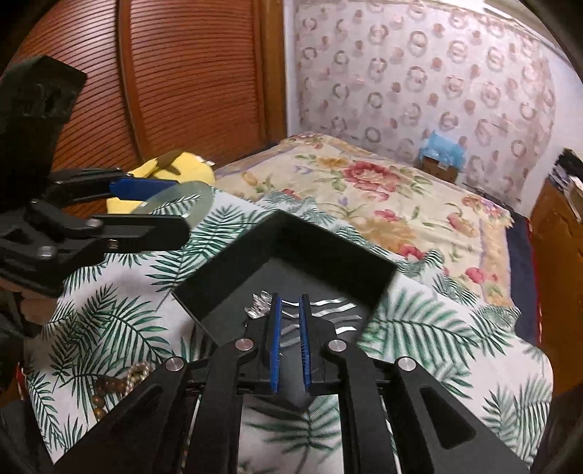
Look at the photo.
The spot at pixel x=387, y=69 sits 1.25 m from the camera.
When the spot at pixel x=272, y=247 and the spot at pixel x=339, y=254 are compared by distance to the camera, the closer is the spot at pixel x=339, y=254.
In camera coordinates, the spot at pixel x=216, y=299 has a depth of 0.20 m.
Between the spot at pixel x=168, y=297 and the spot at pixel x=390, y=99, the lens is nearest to the spot at pixel x=168, y=297.
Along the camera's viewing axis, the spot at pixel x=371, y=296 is 0.19 m out.
